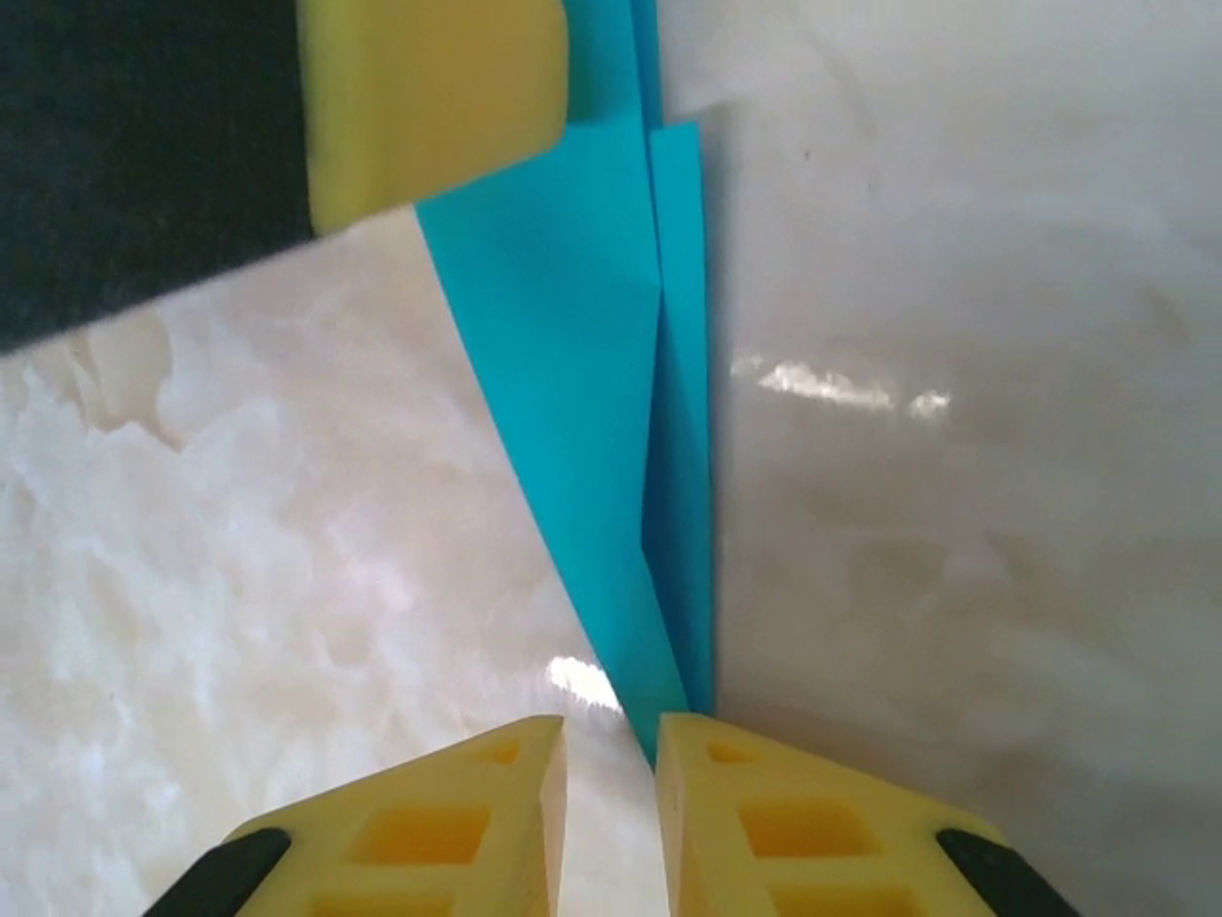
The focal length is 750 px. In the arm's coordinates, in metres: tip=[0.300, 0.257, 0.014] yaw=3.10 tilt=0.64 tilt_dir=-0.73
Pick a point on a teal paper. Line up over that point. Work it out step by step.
Teal paper: pixel (545, 249)
Where the gripper would land: (637, 733)
Error right in the picture ≈ -0.012 m
Error up in the picture ≈ 0.063 m
Picture right, in the arm's axes = (cos(yaw), sin(yaw)) = (cos(3.10), sin(3.10)) = (-0.999, 0.042)
Picture up, in the arm's axes = (-sin(yaw), cos(yaw)) = (-0.042, -0.999)
Move = error right × picture right + error up × picture up = -0.012 × (-0.999, 0.042) + 0.063 × (-0.042, -0.999) = (0.009, -0.063) m
Goal = tip + move = (0.300, 0.257) + (0.009, -0.063) = (0.309, 0.194) m
Length of the move = √(0.009² + (-0.063)²) = 0.064 m
Lined up to begin with (within 0.02 m)? 0.064 ≥ 0.02, so no
